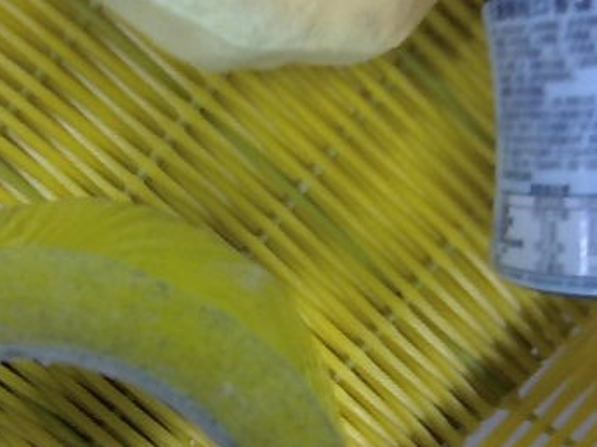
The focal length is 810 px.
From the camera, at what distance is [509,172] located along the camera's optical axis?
17.8cm

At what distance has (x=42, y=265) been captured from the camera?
119 millimetres

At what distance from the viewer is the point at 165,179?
0.668ft

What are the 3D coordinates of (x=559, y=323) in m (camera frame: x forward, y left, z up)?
(0.219, -0.069, -0.026)

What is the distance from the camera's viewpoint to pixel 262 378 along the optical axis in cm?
12.3

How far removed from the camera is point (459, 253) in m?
0.214

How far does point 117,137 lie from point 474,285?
0.100 m

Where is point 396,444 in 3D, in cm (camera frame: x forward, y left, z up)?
(22.3, -2.7, -6.0)

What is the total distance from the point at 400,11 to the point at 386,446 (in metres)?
0.116

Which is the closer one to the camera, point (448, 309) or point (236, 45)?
point (236, 45)

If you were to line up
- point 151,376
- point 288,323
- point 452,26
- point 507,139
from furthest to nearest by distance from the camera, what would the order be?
1. point 452,26
2. point 507,139
3. point 288,323
4. point 151,376

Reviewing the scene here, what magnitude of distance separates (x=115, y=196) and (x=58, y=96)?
0.096 ft

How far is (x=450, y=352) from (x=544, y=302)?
1.09 inches

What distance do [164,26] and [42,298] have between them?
0.227ft

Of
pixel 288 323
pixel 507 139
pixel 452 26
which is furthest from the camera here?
pixel 452 26

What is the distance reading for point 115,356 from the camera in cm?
12.1

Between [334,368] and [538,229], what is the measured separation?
71 millimetres

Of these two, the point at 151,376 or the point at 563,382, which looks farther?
the point at 563,382

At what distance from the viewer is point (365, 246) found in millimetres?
212

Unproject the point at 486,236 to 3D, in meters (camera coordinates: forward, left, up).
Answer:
(0.213, -0.048, -0.003)

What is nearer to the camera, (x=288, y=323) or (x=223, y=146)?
(x=288, y=323)

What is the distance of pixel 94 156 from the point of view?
0.664 feet

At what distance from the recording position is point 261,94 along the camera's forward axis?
0.662ft
